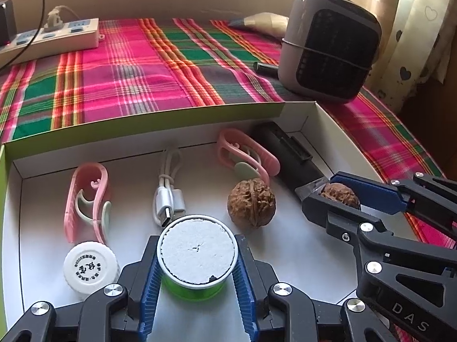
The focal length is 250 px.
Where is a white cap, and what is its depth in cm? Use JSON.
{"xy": [92, 270], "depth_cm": 9.9}
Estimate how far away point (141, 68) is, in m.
0.249
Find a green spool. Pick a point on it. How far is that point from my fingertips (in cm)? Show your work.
Where the fingertips would meet: at (195, 244), depth ≈ 13.1 cm
Green spool: at (195, 260), depth ≈ 9.8 cm
Forward = object depth - fingertip depth = 9.8 - 13.1 = -3.3 cm
Right of the fingertips ≈ 0.0 cm
Down from the fingertips ≈ -0.2 cm
Straight-line distance = sqrt(forward^2 + right^2 + down^2) = sqrt((-3.3)^2 + 0.0^2 + (-0.2)^2) = 3.3 cm
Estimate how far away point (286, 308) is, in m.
0.069
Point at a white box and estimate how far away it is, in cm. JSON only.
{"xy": [309, 115], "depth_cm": 19.9}
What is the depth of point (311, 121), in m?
0.199
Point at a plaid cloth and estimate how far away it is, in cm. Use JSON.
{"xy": [124, 75], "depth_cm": 23.5}
